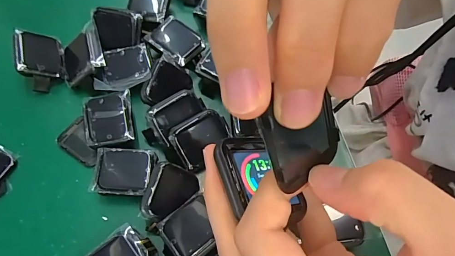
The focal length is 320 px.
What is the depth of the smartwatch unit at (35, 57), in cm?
27.0
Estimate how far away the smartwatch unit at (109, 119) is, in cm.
25.2
